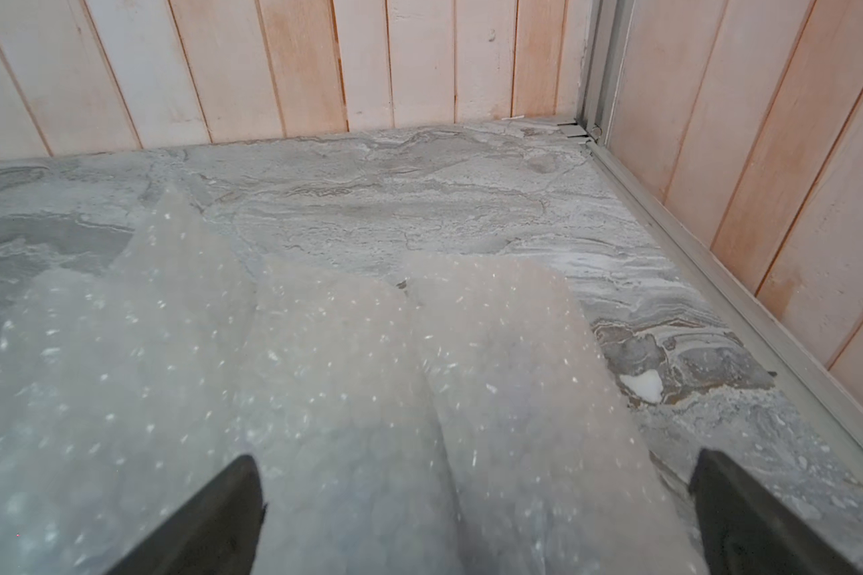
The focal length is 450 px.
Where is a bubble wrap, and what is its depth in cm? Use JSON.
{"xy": [359, 559], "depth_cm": 12.2}
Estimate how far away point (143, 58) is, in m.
0.403
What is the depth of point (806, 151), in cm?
30.2
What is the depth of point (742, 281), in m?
0.345
